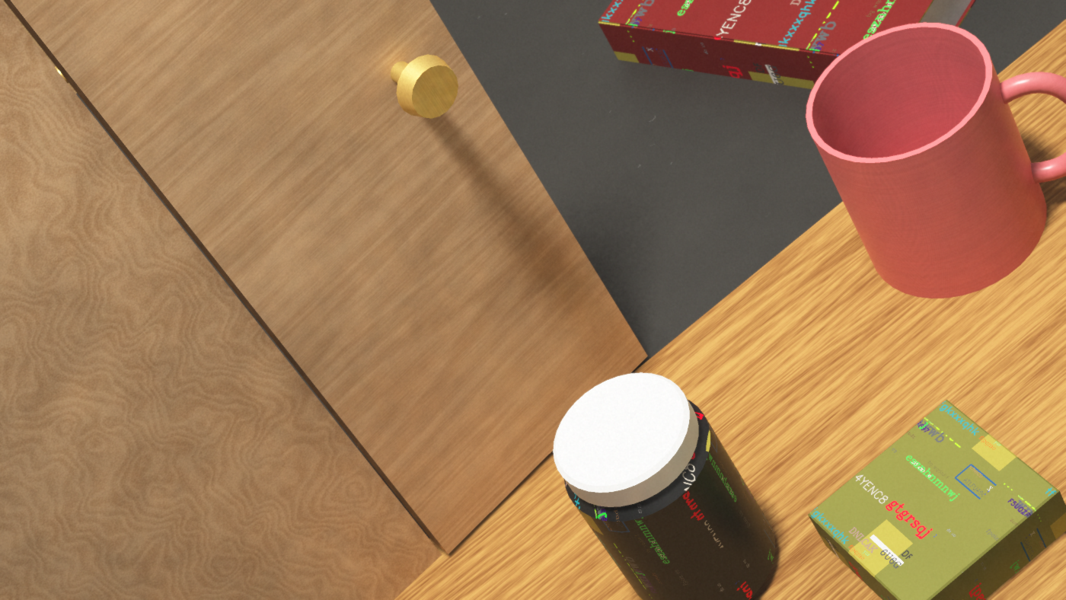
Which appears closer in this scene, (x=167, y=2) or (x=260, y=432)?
(x=167, y=2)

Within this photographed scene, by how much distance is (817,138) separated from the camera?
1033 millimetres

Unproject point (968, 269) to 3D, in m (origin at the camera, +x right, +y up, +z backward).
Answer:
(0.209, 0.015, -1.054)

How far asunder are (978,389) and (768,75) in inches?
10.62

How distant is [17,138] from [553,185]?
436 mm

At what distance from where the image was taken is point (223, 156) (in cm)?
92.5

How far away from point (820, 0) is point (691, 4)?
0.08 metres

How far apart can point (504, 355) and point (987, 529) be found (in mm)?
254

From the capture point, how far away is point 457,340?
41.09 inches

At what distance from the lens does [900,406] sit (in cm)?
103.9

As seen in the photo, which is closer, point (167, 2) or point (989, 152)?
point (167, 2)

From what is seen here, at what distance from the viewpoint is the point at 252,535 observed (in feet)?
3.37

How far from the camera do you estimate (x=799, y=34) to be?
3.918ft

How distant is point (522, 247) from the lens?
1046mm

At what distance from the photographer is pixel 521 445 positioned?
3.597ft

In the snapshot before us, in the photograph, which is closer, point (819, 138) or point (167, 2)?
point (167, 2)

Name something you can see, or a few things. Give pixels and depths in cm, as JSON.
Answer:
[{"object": "jar", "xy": [662, 493], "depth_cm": 94.0}]

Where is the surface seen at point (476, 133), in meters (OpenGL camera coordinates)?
(-0.026, 0.076, -1.002)
